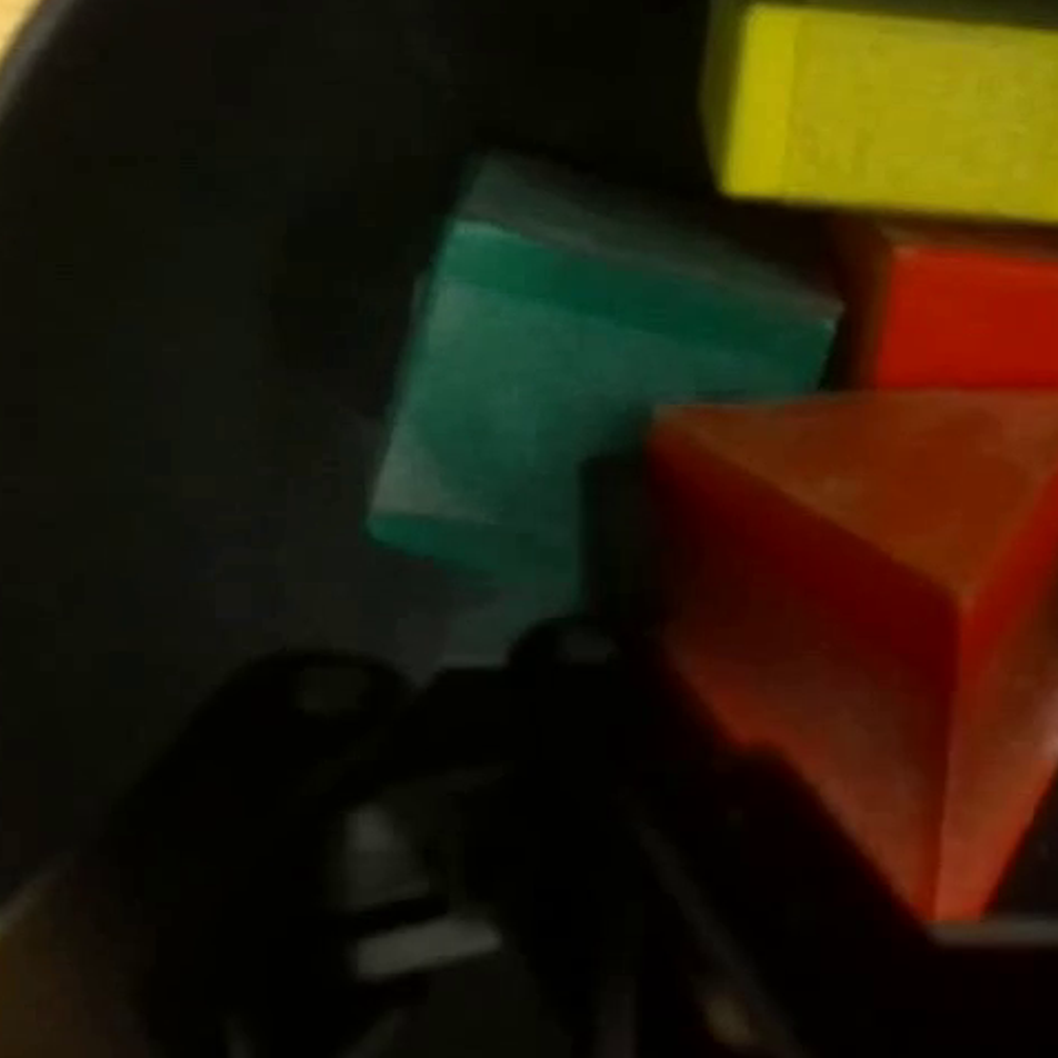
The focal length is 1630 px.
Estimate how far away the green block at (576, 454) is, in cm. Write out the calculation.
Physical size ≈ 4.2 cm
Opposite edges: (526, 590), (668, 209)
Size in pixels = sqrt((668 - 526)^2 + (590 - 209)^2) = 407 px
Depth = focal length * physical size / size in pixels = 1630 * 4.2 / 407 = 16.8 cm
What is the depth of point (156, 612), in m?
0.166
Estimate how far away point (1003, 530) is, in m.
0.141
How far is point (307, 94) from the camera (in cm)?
16.0
